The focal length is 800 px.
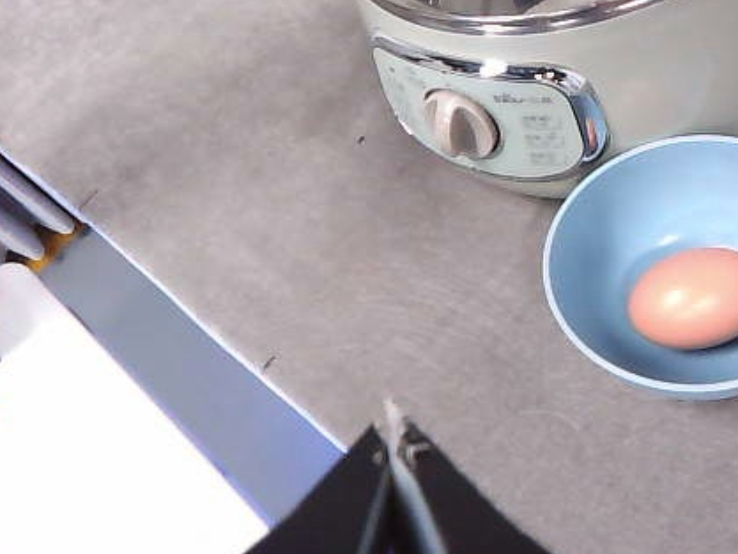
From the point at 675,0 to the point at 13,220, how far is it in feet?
5.247

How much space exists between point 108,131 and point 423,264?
29.6 centimetres

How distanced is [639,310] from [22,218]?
5.169 feet

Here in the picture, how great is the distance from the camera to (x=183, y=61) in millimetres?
618

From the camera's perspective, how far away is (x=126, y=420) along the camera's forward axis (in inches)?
18.74

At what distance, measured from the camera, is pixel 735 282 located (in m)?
0.329

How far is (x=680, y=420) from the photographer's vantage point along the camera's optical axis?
0.349 m

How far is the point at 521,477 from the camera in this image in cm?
36.3

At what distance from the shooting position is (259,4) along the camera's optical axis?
0.620m

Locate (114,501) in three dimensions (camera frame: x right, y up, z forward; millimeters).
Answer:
(-142, -126, 451)

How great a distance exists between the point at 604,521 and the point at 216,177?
0.333m

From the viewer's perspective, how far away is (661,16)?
0.991 feet

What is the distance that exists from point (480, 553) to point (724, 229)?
325 millimetres

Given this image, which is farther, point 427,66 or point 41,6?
point 41,6

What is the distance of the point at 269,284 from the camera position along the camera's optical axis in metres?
0.476

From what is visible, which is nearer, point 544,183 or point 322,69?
point 544,183

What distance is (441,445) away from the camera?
1.265ft

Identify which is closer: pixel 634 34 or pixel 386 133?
pixel 634 34

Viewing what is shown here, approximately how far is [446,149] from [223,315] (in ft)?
0.592

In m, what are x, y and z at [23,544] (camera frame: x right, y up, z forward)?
(-0.196, -0.152, 0.460)

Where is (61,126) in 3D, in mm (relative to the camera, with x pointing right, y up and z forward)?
(-238, 117, 631)

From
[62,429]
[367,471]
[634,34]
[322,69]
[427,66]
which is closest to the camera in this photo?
[367,471]

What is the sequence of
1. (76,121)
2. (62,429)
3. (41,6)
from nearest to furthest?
(62,429) → (76,121) → (41,6)
